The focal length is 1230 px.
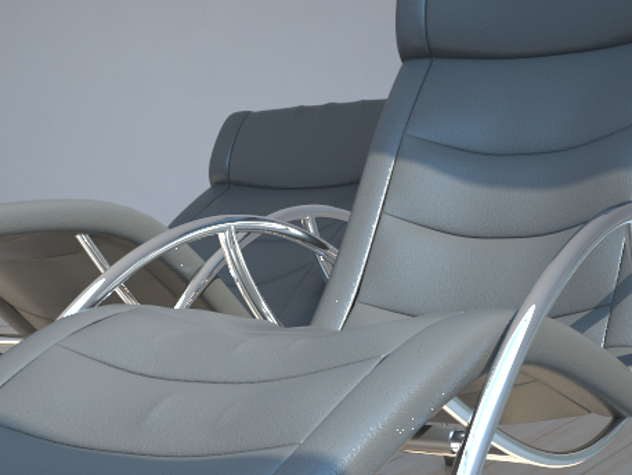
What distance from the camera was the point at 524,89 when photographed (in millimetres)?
2554

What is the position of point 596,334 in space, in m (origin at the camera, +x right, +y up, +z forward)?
(0.48, -0.17, 2.08)

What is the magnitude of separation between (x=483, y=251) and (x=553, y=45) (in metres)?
0.51

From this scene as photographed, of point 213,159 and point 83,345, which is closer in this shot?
point 83,345

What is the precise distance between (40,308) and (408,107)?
95cm

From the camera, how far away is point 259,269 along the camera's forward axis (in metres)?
3.26

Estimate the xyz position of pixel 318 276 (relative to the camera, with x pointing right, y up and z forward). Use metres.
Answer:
(0.01, -0.10, 3.04)

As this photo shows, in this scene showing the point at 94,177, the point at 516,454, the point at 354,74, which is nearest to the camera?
the point at 516,454

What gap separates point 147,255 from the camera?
2047mm

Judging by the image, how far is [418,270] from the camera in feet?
7.82

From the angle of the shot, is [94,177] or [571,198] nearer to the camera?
[571,198]

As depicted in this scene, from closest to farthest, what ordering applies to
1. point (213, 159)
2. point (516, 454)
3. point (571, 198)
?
point (516, 454), point (571, 198), point (213, 159)

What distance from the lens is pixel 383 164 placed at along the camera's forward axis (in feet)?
8.38

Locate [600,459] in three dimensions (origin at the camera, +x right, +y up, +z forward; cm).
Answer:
(71, -55, 303)

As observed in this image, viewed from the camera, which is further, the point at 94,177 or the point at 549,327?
the point at 94,177

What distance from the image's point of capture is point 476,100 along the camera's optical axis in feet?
8.49

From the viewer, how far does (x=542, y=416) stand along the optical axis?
6.61 feet

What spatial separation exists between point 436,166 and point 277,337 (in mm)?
944

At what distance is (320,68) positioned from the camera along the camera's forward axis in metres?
5.71

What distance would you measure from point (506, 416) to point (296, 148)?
1.75 meters

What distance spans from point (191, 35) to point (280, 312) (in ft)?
11.0

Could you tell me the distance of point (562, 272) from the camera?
157cm

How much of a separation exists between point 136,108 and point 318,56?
1.12 metres
